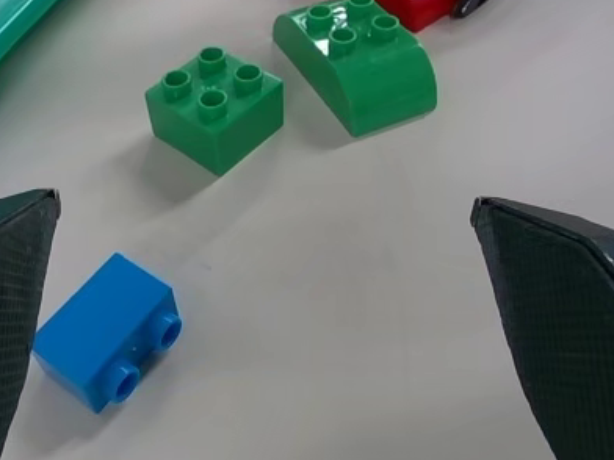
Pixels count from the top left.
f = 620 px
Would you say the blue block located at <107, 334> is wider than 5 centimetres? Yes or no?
No
